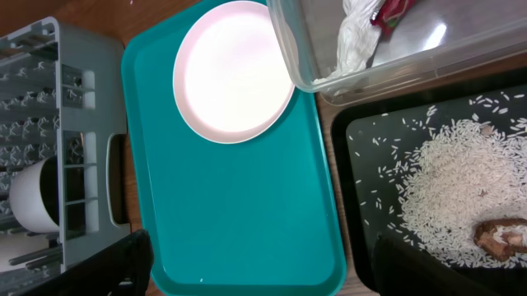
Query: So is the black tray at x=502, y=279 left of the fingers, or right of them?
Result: right
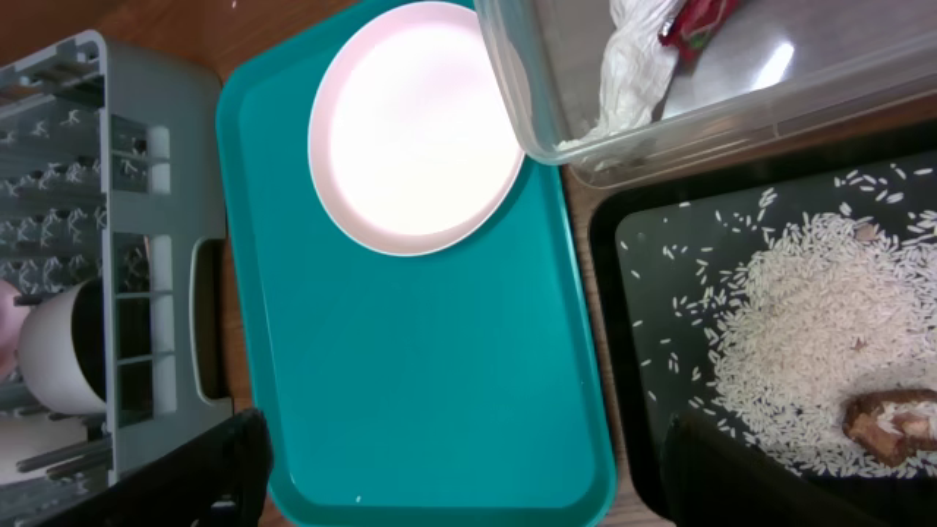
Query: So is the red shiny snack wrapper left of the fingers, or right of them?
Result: right
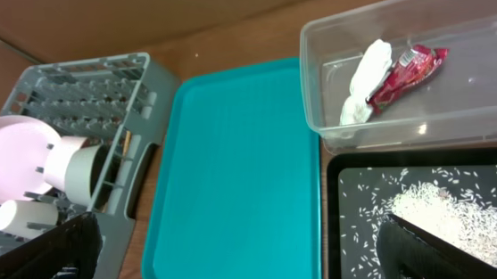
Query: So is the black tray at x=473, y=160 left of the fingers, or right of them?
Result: right
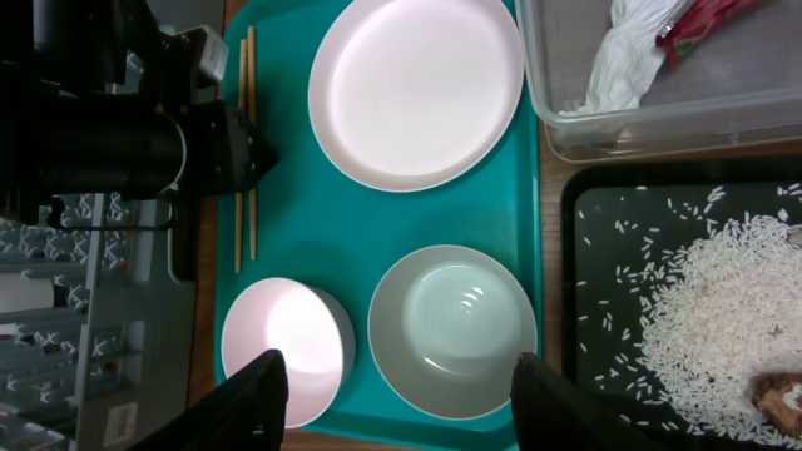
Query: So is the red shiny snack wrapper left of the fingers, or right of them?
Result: right
